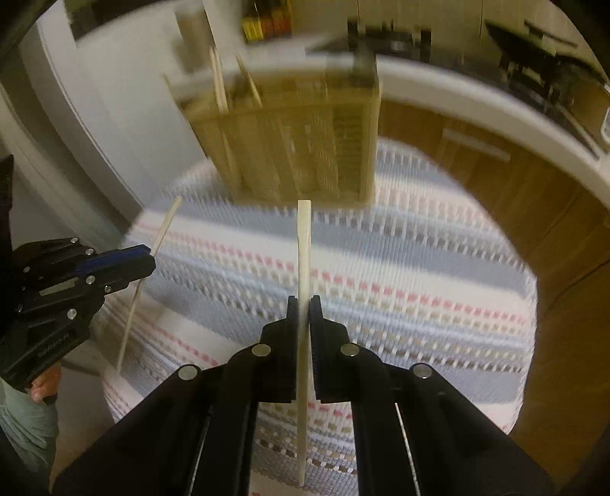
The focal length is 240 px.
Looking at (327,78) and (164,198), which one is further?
(164,198)

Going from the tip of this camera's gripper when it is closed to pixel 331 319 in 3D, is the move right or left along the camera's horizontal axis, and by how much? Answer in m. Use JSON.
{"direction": "right", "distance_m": 0.027}

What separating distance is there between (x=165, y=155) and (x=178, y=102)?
0.501ft

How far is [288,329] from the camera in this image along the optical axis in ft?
0.306

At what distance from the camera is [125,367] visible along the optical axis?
0.225 m

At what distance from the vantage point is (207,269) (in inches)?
10.96

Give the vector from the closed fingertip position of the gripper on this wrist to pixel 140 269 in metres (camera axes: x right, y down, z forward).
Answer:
(-0.117, -0.022, 0.008)

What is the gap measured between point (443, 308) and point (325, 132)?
0.682 ft

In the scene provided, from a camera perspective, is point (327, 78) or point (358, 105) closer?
point (358, 105)

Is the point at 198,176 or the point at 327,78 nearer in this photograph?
the point at 327,78

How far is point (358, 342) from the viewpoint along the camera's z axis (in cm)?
21.0

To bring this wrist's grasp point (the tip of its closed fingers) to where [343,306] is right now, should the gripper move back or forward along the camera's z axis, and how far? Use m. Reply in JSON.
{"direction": "forward", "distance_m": 0.100}

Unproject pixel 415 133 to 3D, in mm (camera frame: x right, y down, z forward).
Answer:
(205, -209, 356)

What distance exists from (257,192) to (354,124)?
15.2 cm

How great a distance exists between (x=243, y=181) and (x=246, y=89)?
0.370 ft

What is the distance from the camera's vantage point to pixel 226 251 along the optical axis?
286 mm

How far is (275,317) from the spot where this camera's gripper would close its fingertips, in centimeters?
11.6

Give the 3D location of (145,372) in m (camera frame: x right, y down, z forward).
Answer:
(-0.203, 0.160, 0.221)

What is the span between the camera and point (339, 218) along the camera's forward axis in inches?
11.01

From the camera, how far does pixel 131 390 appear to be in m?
0.208

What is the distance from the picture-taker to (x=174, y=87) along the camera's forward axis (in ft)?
1.396

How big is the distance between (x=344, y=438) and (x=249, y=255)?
0.752ft

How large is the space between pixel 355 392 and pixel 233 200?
0.302 meters

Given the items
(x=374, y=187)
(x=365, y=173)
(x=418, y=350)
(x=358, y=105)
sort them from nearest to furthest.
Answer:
(x=358, y=105), (x=418, y=350), (x=365, y=173), (x=374, y=187)

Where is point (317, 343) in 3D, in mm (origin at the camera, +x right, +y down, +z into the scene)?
(5, 37, 86)

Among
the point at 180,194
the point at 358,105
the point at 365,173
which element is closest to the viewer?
the point at 358,105

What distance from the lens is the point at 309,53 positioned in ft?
1.204
